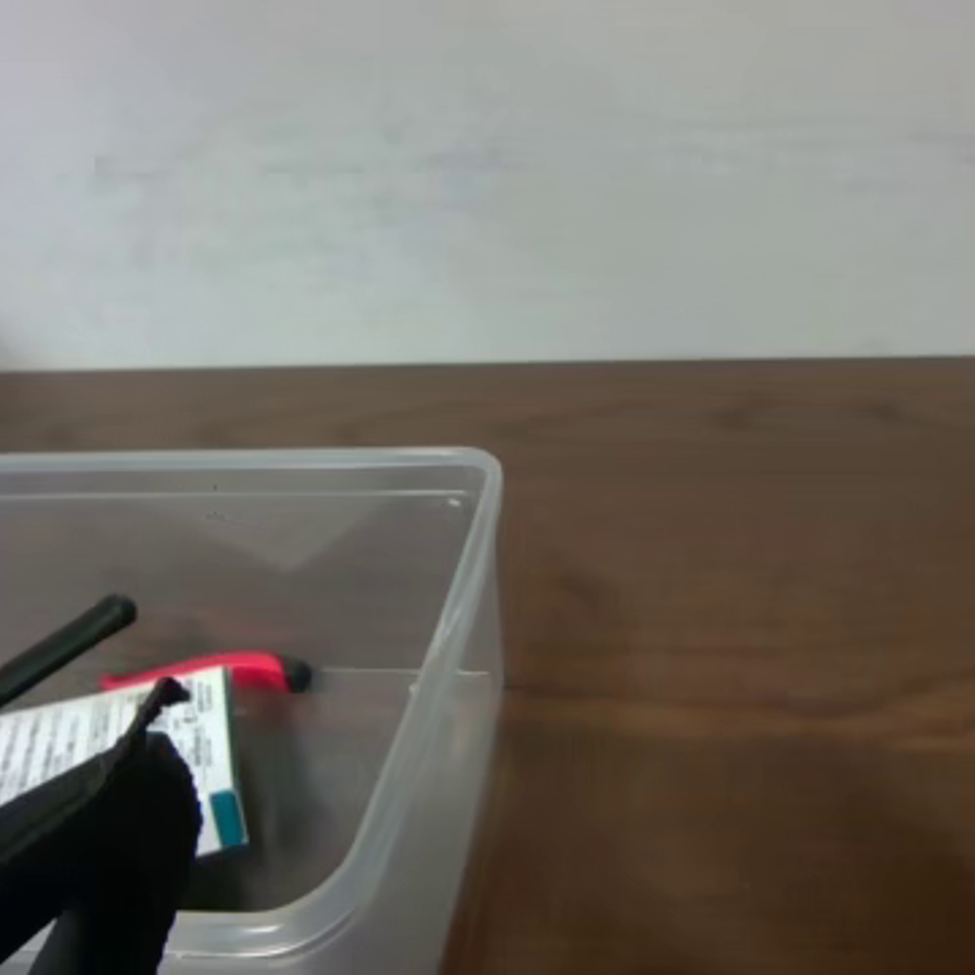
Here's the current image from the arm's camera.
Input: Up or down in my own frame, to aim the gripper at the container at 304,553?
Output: Down
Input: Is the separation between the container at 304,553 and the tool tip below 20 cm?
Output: No
